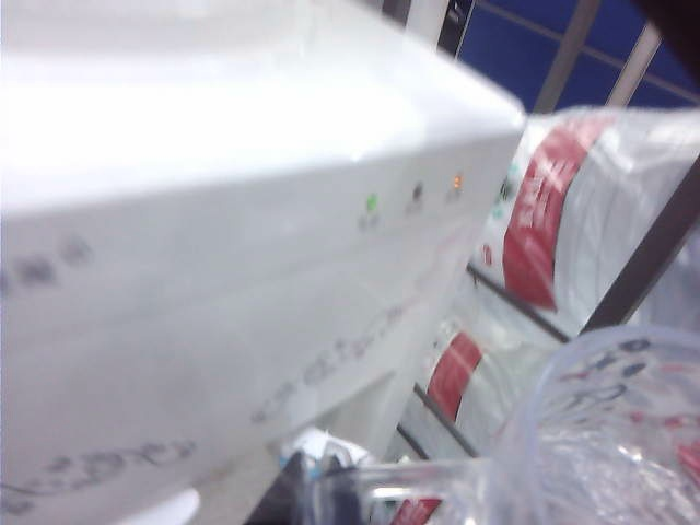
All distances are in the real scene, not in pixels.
the spot at (x=187, y=357)–the spot at (x=16, y=269) distance: 64 millimeters
the spot at (x=252, y=181) camera depth: 143 millimeters
3D dist the spot at (x=126, y=302) to the spot at (x=615, y=24): 1640 millimeters
Distance (the spot at (x=465, y=416), the spot at (x=249, y=319)): 488 millimeters
shallower of the spot at (x=615, y=24) and the spot at (x=465, y=416): the spot at (x=465, y=416)
the spot at (x=187, y=357) z-depth: 170 millimeters
the spot at (x=249, y=319) depth estimate: 177 millimeters
depth reading for the spot at (x=16, y=269): 118 millimeters
